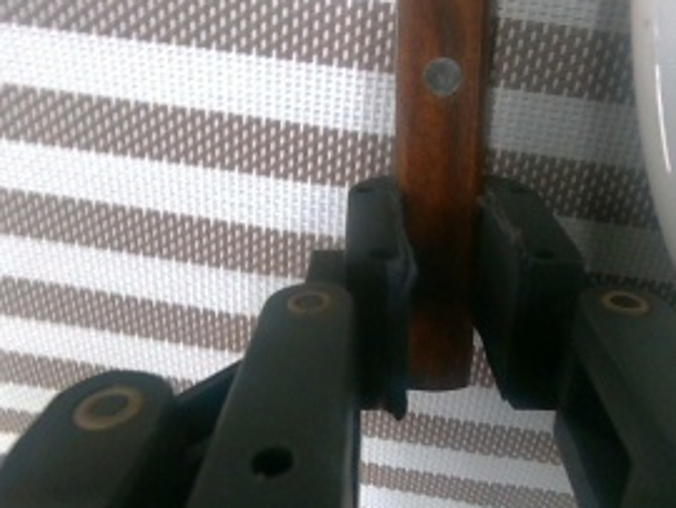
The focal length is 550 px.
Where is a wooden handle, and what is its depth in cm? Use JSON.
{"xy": [441, 1], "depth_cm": 8.4}
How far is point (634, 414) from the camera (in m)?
0.059
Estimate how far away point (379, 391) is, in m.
0.085
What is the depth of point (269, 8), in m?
0.095
